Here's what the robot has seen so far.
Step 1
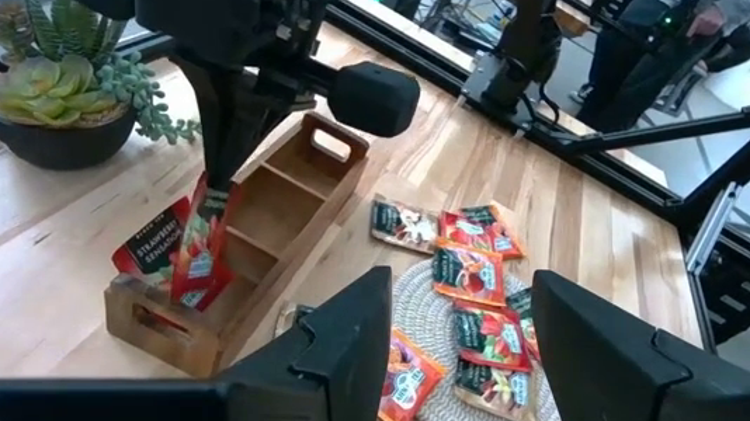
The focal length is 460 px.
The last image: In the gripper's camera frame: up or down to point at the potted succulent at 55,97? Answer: Going by the hand-eye camera, the hand must shift toward the potted succulent at 55,97 up.
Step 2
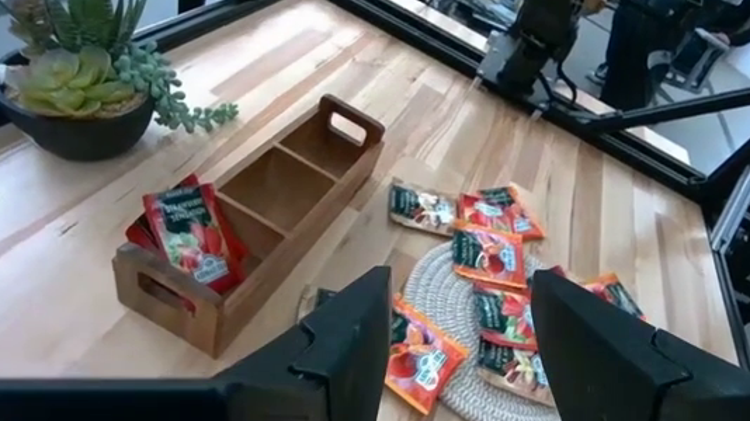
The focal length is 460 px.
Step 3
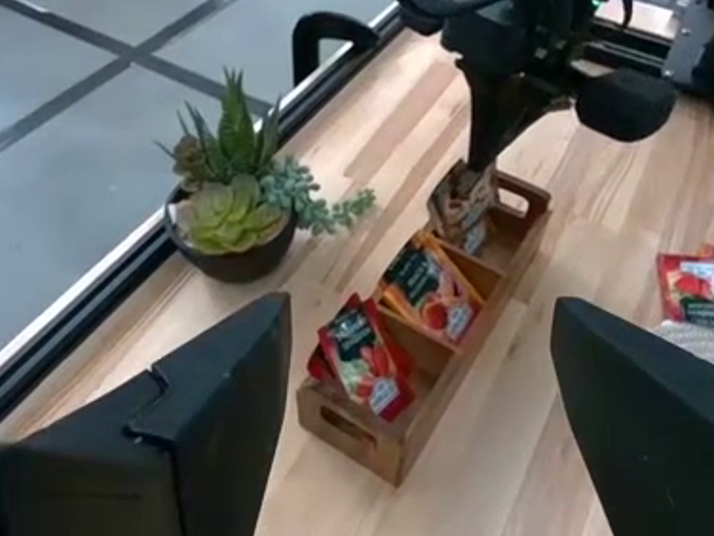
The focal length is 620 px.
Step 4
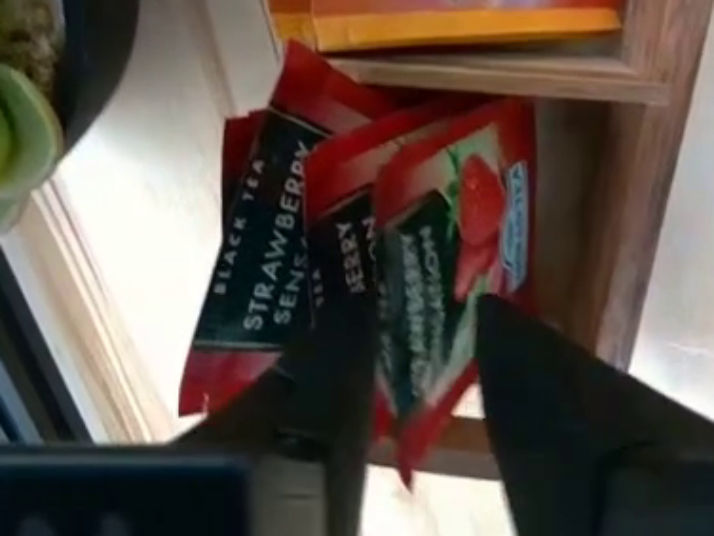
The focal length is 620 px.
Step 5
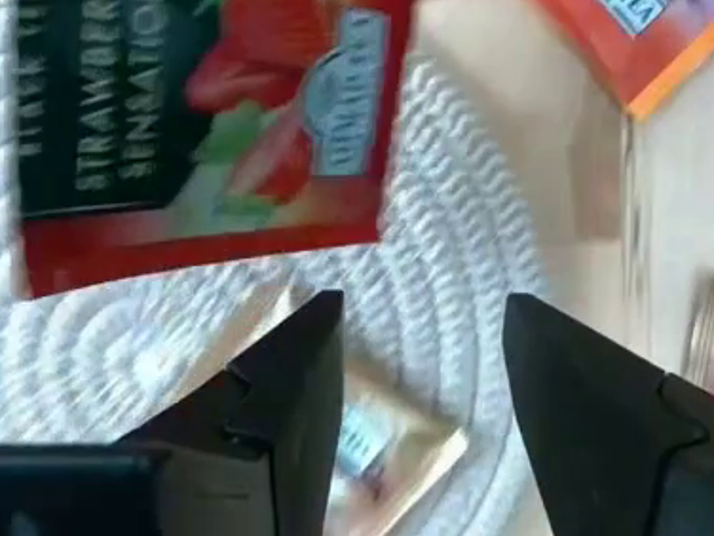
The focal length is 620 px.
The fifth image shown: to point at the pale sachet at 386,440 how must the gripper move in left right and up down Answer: Getting the TCP in line with the pale sachet at 386,440 takes 0.9 centimetres to the left and 4.8 centimetres down.
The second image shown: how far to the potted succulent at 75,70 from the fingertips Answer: The distance from the fingertips to the potted succulent at 75,70 is 35.5 centimetres.
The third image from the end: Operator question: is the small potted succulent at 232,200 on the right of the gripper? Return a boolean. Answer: False
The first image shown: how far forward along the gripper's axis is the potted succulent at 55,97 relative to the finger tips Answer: The axial distance from the jaws to the potted succulent at 55,97 is 22.0 centimetres.
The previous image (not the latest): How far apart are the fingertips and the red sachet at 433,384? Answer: Distance from the claw tips to the red sachet at 433,384 is estimated at 1.1 centimetres.
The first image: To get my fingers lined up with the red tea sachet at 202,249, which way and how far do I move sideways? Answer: The side offset from the fingertips to the red tea sachet at 202,249 works out to 15.6 centimetres to the left.
